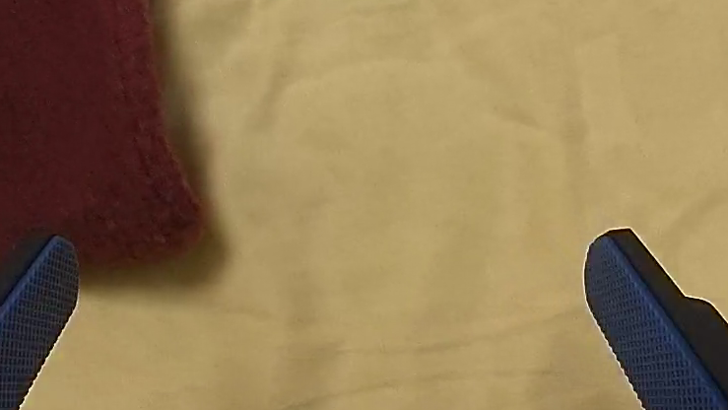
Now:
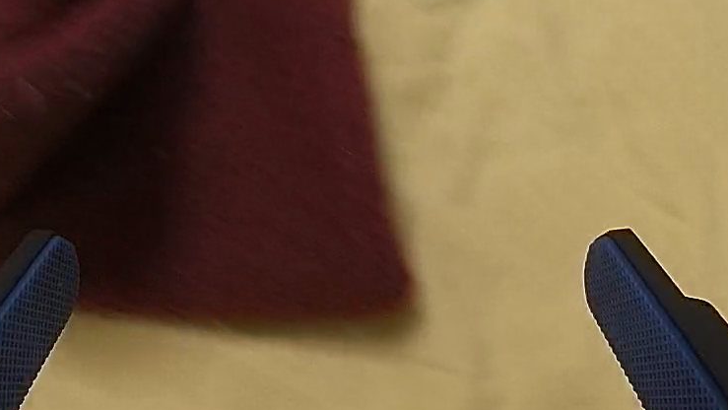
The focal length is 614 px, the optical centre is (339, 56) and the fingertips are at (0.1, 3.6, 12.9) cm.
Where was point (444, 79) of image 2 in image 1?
[247, 4]
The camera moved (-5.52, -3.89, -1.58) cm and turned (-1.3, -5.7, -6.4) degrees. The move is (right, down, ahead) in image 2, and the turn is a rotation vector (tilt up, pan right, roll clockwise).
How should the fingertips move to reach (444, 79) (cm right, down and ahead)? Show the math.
Same point in image 1: (247, 4)
Lens distortion: small
Without the rotation = (247, 4) rotated by (1.3, 5.7, 6.4) degrees = (316, -16)
Shift in x = 316 - 444 = -128 px
Pixels from centre = 316 - 339 = -23 px
Depth = (focal length · move right - pixels from centre · move ahead) / shift = (614 · (-5.52) - (-23) · (-1.58)) / (-128) = (-3389.28 - 36.34) / (-128) = -3425.62 / (-128) = 26.8 cm
Right of the camera = (x - centre x) · depth / focal length = (444 - 339) · 26.8 / 614 = 4.6 cm
Down from the camera = (y - centre y) · depth / focal length = (79 - 56) · 26.8 / 614 = 1.0 cm
Offset = (right, down, depth) - fingertips = (4.6, 1.0, 26.8) - (0.1, 3.6, 12.9) = (4.5, -2.6, 13.9) cm
Between the fingers? no
